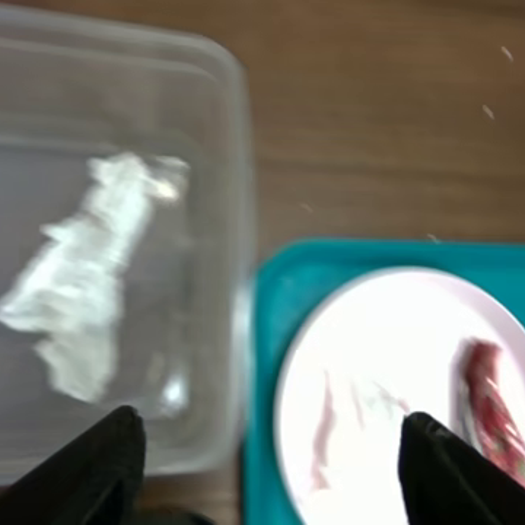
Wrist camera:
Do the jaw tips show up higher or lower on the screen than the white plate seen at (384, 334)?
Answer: In the photo, the jaw tips appear lower than the white plate seen at (384, 334).
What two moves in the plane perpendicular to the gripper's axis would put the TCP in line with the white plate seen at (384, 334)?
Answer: The in-plane displacement from the gripper axis to the white plate seen at (384, 334) amounts to 0.071 m to the right and 0.103 m down.
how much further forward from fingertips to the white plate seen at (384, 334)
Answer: For the fingertips to be even with the white plate seen at (384, 334), the arm must advance 0.184 m.
